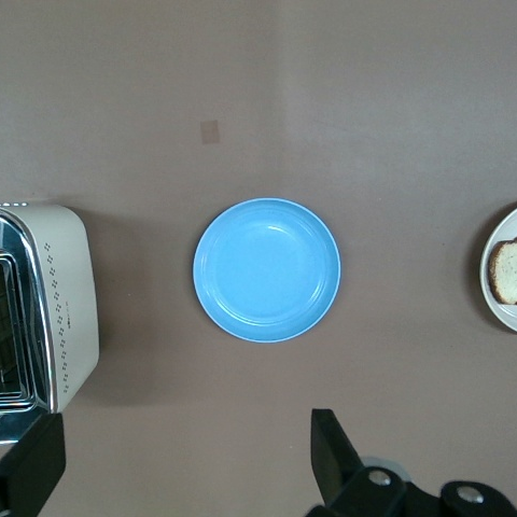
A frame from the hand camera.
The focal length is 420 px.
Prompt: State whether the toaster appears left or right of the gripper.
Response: left

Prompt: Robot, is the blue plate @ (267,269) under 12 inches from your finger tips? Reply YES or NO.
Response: NO

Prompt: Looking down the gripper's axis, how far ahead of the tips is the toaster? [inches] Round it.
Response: 12

